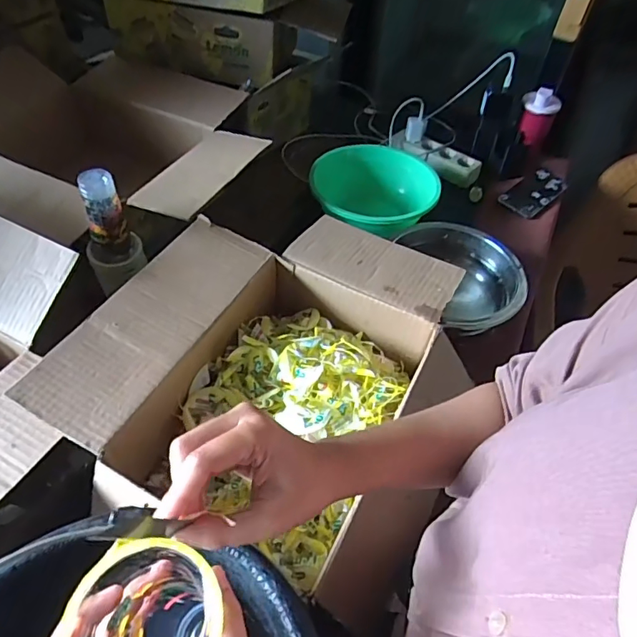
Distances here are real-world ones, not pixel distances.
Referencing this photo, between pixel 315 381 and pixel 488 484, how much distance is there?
0.31 metres

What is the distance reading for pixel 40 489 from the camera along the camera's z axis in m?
0.59

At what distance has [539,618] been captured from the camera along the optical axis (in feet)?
0.74

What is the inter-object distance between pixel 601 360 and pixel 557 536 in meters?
0.11

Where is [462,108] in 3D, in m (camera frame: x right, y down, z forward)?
(0.362, -0.527, 1.244)

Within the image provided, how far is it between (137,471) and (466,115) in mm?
1164

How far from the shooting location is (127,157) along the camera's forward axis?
0.98 metres

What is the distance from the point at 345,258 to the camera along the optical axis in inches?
27.07

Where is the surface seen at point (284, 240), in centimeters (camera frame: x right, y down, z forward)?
(-6.9, -15.8, 100.7)

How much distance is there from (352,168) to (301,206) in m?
0.12

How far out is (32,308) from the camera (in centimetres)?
56.8

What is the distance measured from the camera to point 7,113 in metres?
0.97

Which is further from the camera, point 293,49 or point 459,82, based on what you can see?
point 459,82

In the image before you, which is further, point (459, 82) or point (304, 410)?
point (459, 82)

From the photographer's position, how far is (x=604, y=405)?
0.25 m

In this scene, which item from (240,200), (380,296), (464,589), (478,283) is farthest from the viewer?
(240,200)

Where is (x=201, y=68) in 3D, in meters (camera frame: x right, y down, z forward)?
(-0.242, -0.517, 1.024)

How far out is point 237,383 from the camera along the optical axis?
602 mm

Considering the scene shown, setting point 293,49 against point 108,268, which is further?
point 293,49

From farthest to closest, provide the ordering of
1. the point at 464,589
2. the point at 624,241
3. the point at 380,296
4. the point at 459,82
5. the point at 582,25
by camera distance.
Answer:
the point at 459,82 → the point at 624,241 → the point at 582,25 → the point at 380,296 → the point at 464,589

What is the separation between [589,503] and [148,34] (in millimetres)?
1085

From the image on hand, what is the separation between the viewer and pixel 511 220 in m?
1.04

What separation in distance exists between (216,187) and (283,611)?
0.58 metres
